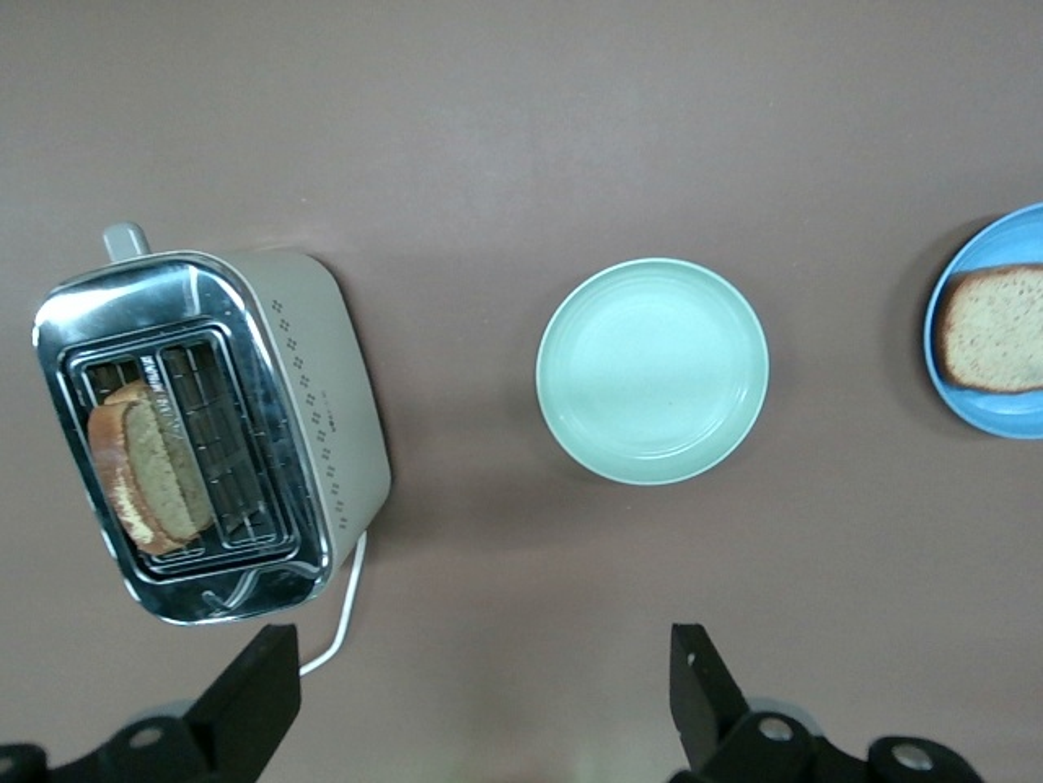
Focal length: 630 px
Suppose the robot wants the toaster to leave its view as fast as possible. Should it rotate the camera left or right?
Right
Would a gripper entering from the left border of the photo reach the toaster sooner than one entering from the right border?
Yes
